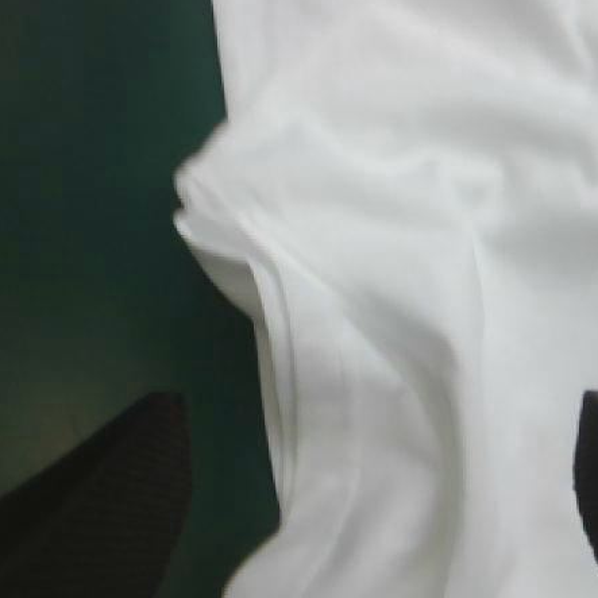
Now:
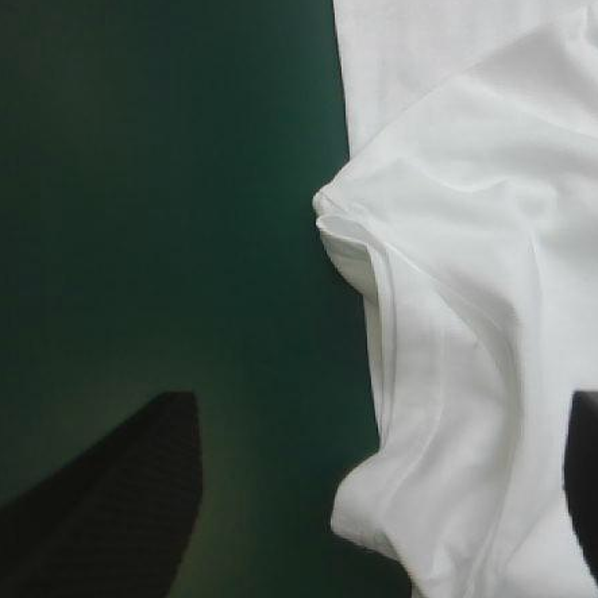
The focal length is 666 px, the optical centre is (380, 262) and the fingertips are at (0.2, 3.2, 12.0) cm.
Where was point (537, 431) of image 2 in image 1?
[481, 499]
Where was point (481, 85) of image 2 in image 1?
[405, 16]
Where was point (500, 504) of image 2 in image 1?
[439, 595]
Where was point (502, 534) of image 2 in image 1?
out of view
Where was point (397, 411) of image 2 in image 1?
[301, 476]
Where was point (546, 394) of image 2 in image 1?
[490, 449]
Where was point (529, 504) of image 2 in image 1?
[475, 594]
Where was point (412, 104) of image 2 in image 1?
[311, 42]
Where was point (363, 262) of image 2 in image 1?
[247, 279]
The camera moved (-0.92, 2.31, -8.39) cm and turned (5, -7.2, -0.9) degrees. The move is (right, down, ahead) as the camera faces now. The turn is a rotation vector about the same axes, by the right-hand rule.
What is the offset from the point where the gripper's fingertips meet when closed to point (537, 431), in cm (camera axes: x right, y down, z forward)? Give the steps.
In image 1: (481, 499)
Lens distortion: small
Without the rotation = (481, 499) rotated by (-5, 7.2, 0.9) degrees = (570, 577)
Shift in y = 577 − 431 = 146 px
Pixels from centre = 577 − 262 = 315 px
Depth = (focal length × move down − pixels from centre × move ahead) ÷ shift = (666 × 2.31 − 315 × (-8.39)) ÷ 146 = (1538.46 − (-2642.85)) ÷ 146 = 4181.31 ÷ 146 = 28.6 cm
Right of the camera = (x − centre x) × depth ÷ focal length = (537 − 380) × 28.6 ÷ 666 = 6.7 cm
Down from the camera = (y − centre y) × depth ÷ focal length = (431 − 262) × 28.6 ÷ 666 = 7.3 cm
From the fingertips = (right, down, depth) − fingertips = (6.7, 7.3, 28.6) − (0.2, 3.2, 12.0) = (6.5, 4.1, 16.6) cm
Between the fingers? no
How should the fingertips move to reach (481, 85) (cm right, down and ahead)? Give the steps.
In image 1: (405, 16)
Lens distortion: small
Without the rotation = (405, 16) rotated by (-5, 7.2, 0.9) degrees = (491, 79)
Shift in x = 491 − 481 = 10 px
Pixels from centre = 491 − 380 = 111 px
Depth = (focal length × move right − pixels from centre × move ahead) ÷ shift = (666 × (-0.92) − 111 × (-8.39)) ÷ 10 = (-612.72 − (-931.29)) ÷ 10 = 318.57 ÷ 10 = 31.9 cm
Right of the camera = (x − centre x) × depth ÷ focal length = (481 − 380) × 31.9 ÷ 666 = 4.8 cm
Down from the camera = (y − centre y) × depth ÷ focal length = (85 − 262) × 31.9 ÷ 666 = -8.5 cm
From the fingertips = (right, down, depth) − fingertips = (4.8, -8.5, 31.9) − (0.2, 3.2, 12.0) = (4.6, -11.7, 19.9) cm
Between the fingers? no
